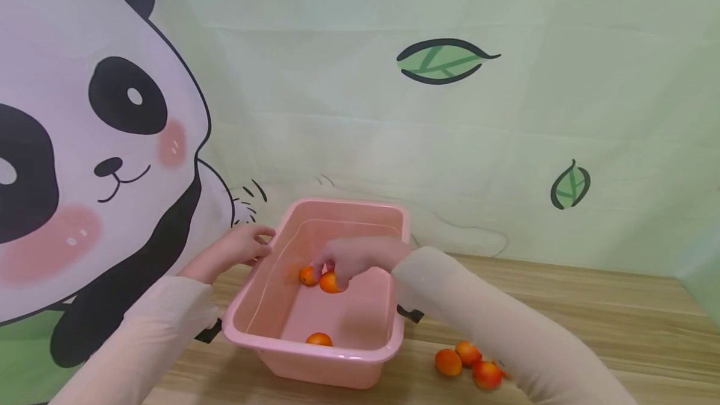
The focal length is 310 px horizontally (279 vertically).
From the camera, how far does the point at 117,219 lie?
1.421ft

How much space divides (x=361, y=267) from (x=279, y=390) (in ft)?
0.91

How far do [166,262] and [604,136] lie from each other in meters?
0.72

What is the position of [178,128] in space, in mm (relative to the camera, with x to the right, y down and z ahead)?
(-307, -140, 537)

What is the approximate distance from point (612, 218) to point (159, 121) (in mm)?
801

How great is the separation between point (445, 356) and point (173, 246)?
1.612 feet

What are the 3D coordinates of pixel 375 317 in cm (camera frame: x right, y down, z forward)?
(3.0, 24.3, 59.0)

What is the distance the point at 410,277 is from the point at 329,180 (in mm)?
365

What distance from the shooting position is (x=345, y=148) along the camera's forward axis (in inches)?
22.66

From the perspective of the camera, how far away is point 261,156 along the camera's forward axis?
62.8 centimetres

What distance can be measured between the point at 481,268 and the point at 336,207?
0.35m

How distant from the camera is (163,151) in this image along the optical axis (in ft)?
1.66

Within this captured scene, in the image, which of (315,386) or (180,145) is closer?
(315,386)

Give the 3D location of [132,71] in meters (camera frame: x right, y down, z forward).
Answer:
(-0.312, -0.200, 0.435)

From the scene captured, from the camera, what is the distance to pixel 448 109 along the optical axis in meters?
0.49

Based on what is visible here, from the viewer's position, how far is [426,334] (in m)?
0.56

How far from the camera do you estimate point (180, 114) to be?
536mm

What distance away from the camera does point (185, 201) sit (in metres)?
0.57

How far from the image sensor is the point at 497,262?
686 mm
